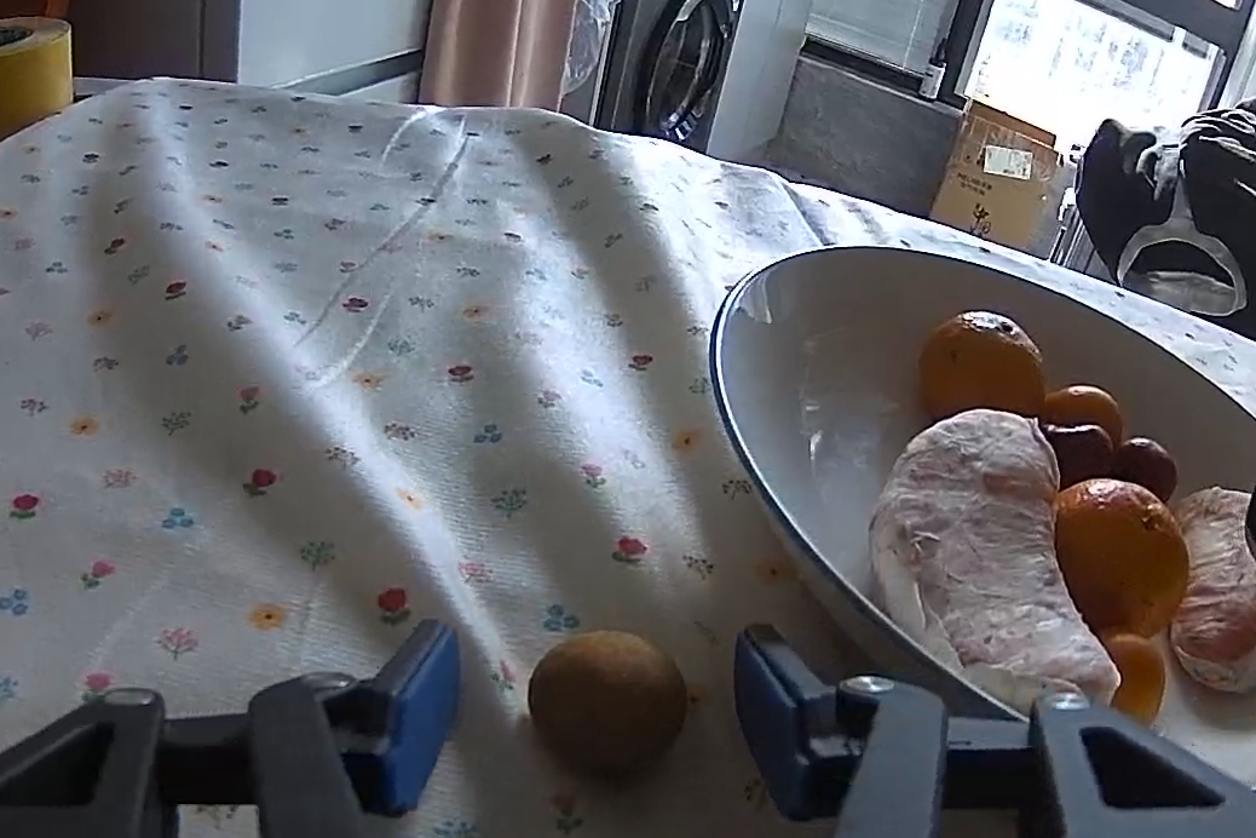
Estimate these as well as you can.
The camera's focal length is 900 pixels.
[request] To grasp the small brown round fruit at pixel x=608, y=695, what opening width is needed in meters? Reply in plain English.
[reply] It measures about 0.027 metres.
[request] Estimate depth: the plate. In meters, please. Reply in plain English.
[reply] I'd say 0.246 metres.
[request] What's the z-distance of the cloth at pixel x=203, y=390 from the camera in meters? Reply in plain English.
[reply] It's roughly 0.209 metres from the lens.
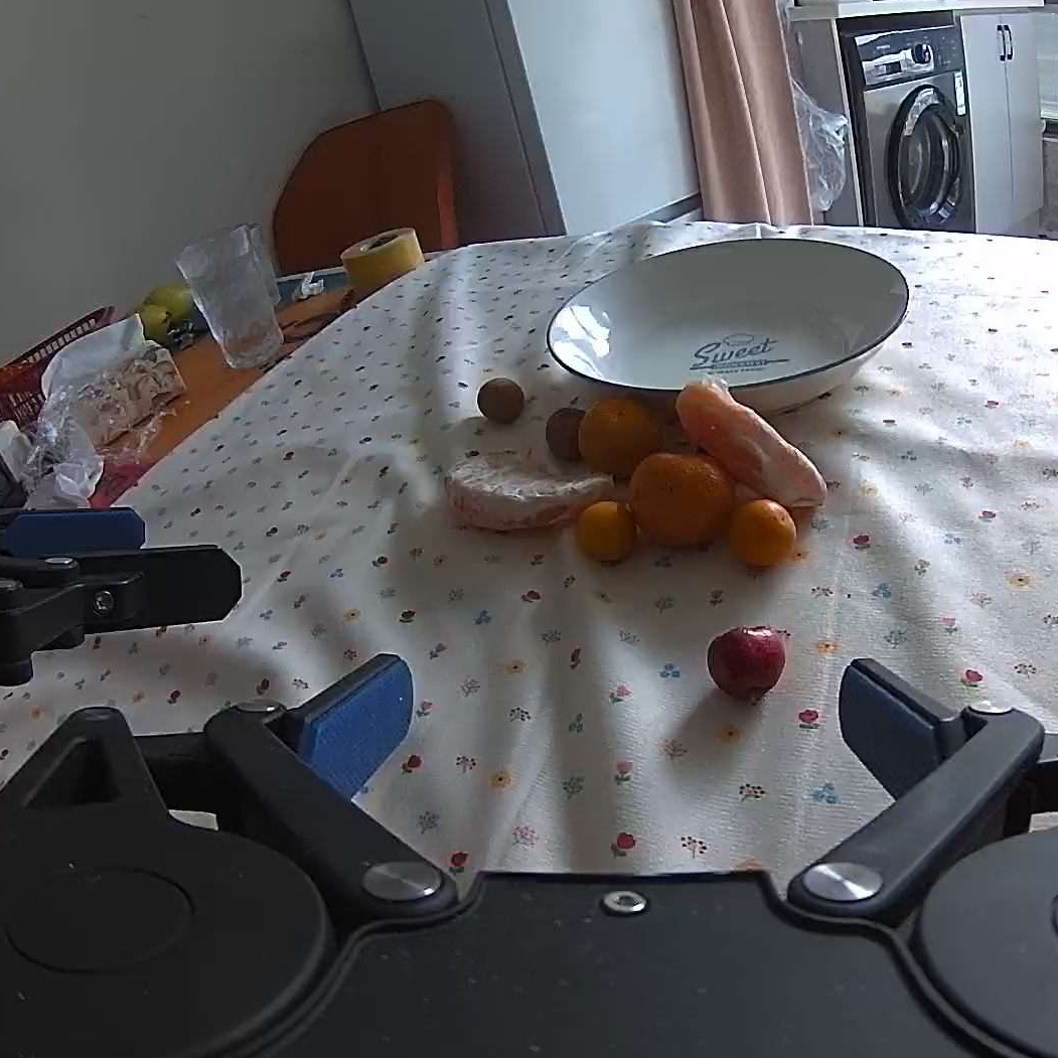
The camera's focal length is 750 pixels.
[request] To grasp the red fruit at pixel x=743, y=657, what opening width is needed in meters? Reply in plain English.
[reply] It measures about 0.025 metres.
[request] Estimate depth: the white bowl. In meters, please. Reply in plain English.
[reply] I'd say 0.449 metres.
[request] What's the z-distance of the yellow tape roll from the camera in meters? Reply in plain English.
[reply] It's roughly 0.684 metres from the lens.
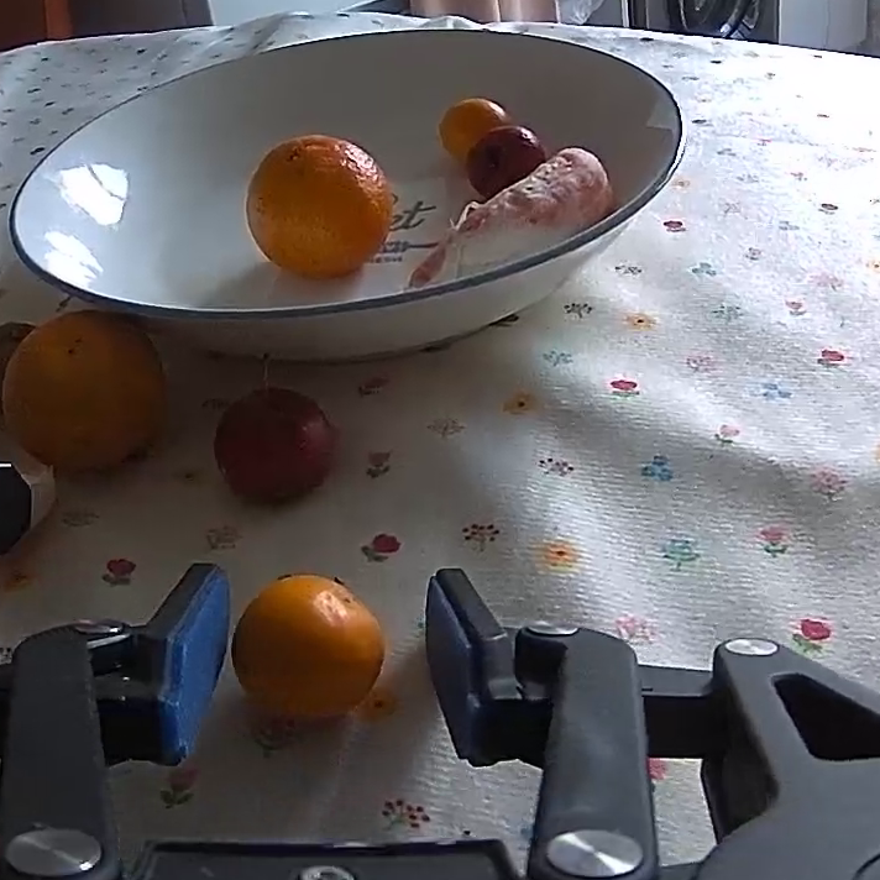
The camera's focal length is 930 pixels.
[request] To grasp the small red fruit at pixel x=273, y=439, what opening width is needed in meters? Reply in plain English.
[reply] It measures about 0.026 metres.
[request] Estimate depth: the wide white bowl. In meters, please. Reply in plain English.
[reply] I'd say 0.300 metres.
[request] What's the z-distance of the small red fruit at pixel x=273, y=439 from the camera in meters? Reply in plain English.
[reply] It's roughly 0.198 metres from the lens.
